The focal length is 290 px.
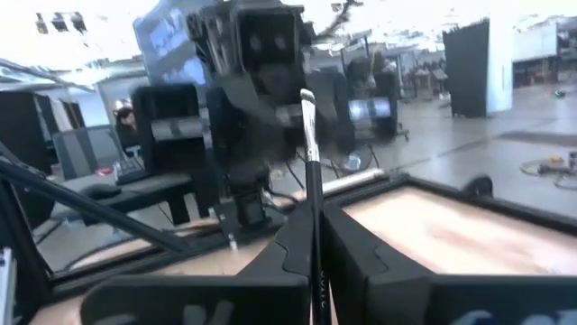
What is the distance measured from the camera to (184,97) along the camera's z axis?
0.21 m

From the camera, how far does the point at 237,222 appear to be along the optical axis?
57.7 cm

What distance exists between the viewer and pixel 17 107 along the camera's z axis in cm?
321.5

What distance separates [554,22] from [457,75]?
1281 mm

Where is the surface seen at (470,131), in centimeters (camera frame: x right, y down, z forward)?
(271.9, -48.6, 437.6)

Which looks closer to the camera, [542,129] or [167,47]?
[167,47]

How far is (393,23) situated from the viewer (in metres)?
4.80

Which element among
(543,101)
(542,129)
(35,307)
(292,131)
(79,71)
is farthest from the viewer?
(543,101)

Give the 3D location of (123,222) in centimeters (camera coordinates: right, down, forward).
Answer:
(-27.2, 9.6, 47.7)

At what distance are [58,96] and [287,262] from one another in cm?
537.1

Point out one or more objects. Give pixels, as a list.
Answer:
- slim dark-handled brush (311, 171)

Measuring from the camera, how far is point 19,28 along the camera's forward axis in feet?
12.64

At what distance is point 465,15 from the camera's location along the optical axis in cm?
447.5

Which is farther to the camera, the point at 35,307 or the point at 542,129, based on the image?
the point at 542,129

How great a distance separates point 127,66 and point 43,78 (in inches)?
43.36

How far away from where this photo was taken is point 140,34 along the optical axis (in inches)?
47.67

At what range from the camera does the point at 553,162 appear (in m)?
2.72

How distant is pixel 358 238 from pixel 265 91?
159 millimetres
